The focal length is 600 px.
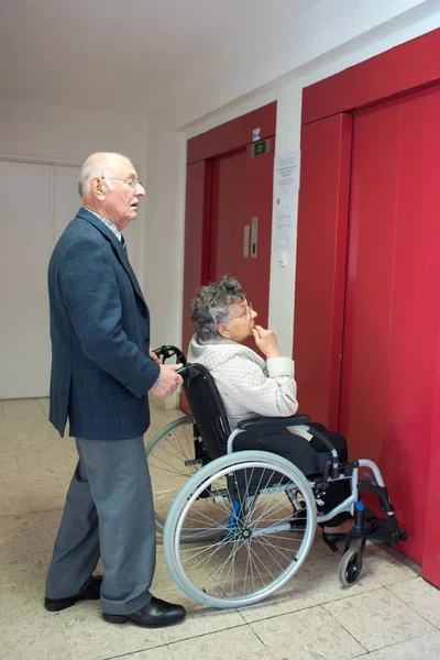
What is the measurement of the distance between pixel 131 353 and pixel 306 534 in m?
0.89

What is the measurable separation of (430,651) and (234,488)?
769mm

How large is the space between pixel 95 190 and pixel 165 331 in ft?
9.49

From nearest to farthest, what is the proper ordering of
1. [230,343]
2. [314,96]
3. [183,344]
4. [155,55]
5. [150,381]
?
[150,381], [230,343], [314,96], [155,55], [183,344]

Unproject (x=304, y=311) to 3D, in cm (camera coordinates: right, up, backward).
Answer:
(42, 9, -299)

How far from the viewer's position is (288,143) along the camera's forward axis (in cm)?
310

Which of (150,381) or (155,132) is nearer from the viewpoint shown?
(150,381)

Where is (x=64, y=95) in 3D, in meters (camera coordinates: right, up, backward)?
(-1.16, 1.75, -4.50)

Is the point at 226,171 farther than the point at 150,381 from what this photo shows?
Yes

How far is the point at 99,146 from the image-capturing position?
4.95 metres

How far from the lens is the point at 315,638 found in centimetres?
189

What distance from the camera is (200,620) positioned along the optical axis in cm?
197

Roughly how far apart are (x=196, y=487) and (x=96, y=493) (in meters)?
0.31

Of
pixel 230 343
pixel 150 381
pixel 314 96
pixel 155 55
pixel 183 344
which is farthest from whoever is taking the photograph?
pixel 183 344

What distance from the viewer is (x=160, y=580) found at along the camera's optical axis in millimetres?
2211

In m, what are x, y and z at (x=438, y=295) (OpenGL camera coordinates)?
(0.82, 0.13, -2.26)

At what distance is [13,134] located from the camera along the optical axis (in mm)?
4656

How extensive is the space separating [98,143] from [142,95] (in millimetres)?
670

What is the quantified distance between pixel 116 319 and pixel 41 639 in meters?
1.02

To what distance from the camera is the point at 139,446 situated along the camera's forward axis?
1.86m

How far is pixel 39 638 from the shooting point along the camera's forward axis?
1.85 meters

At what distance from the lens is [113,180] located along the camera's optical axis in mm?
1813

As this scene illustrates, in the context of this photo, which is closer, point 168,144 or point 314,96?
point 314,96
